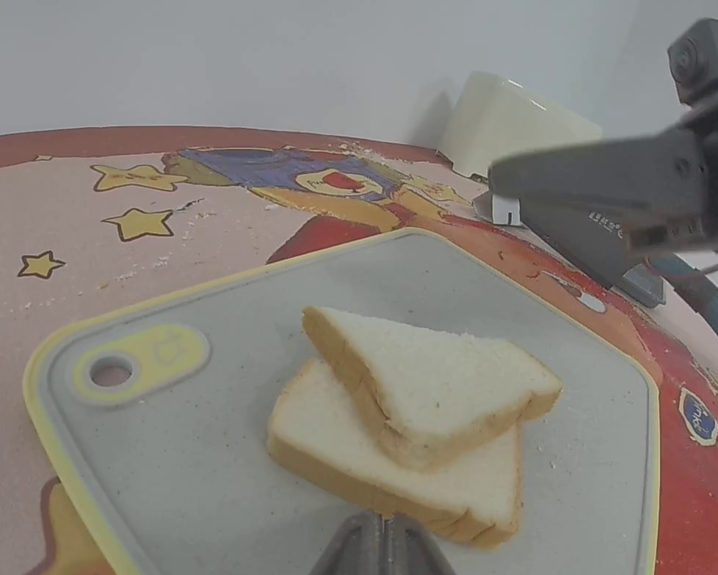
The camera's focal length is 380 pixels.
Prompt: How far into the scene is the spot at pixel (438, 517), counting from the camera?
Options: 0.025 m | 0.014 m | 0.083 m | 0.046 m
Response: 0.083 m

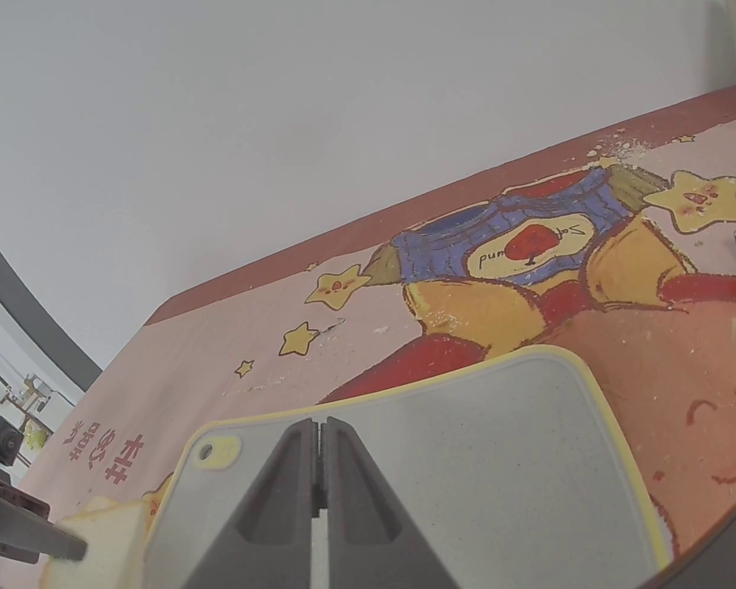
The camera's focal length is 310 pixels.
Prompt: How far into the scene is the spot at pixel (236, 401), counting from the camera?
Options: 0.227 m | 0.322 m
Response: 0.227 m

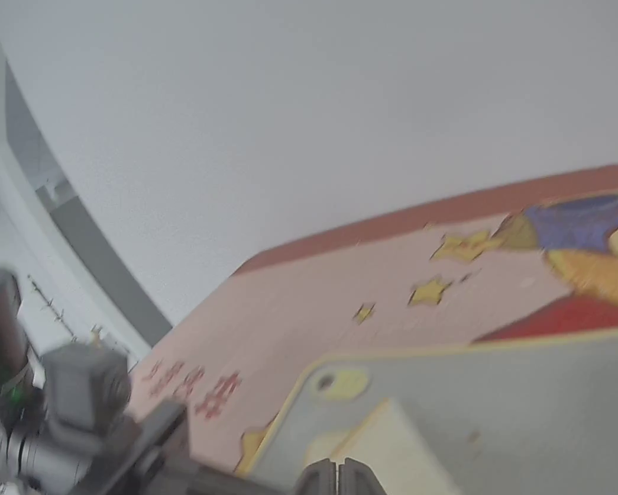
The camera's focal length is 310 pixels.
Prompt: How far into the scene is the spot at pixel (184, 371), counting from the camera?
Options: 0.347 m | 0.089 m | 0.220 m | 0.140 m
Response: 0.347 m

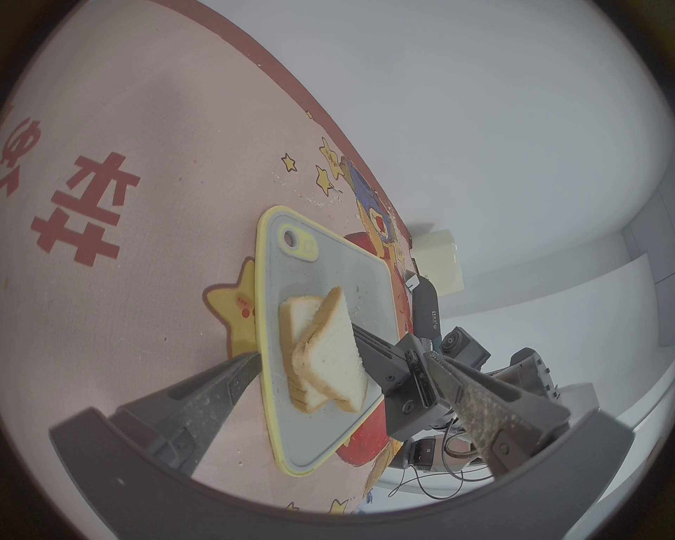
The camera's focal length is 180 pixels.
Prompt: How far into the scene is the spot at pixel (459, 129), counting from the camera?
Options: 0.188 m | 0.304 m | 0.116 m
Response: 0.304 m

